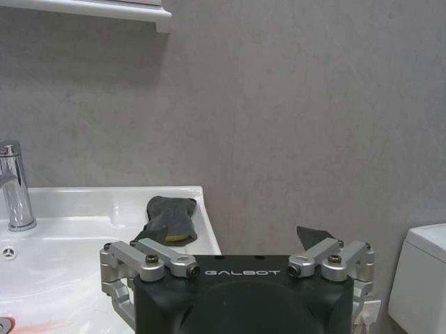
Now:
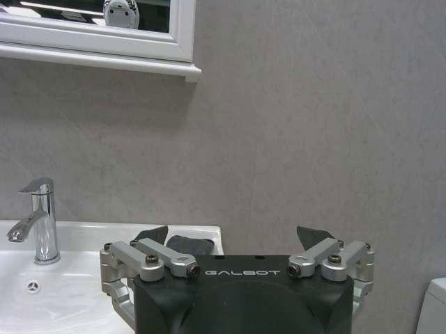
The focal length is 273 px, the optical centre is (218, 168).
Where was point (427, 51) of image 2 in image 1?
out of view
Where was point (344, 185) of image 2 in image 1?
[326, 139]
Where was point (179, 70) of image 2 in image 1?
[147, 14]
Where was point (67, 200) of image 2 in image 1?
[38, 165]
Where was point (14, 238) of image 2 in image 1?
out of view
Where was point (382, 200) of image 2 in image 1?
[363, 154]
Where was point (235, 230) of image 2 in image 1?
[218, 190]
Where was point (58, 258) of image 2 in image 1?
[35, 224]
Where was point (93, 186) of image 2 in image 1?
[65, 149]
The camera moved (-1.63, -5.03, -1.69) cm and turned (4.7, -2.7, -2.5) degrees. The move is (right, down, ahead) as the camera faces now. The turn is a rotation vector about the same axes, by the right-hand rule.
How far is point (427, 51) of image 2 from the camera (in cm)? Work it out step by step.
Match in image 1: out of view, so can't triangulate
Depth ~ 67.3 cm
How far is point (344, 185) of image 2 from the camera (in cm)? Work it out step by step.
Match in image 1: (326, 139)
Lens distortion: small
Corrected for the turn = (326, 139) rotated by (-4.7, 2.7, 2.5) degrees = (341, 166)
Shift in y = 166 - 185 = -19 px
Pixels from centre = 166 - 168 = -2 px
Depth = (focal length * move down - pixels from centre * move ahead) / shift = (273 * (-5.03) - (-2) * (-1.69)) / (-19) = (-1373.19 - 3.38) / (-19) = -1376.57 / (-19) = 72.5 cm
